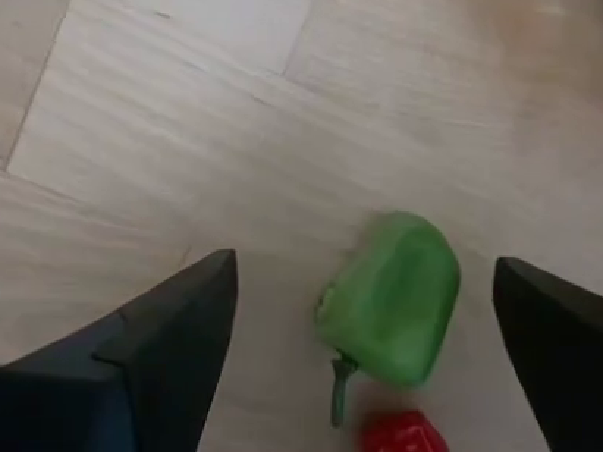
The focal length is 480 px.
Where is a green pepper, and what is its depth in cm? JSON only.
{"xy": [388, 300], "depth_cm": 11.0}
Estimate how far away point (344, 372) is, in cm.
12.1
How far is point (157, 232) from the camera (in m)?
0.116
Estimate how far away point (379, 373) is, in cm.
11.0
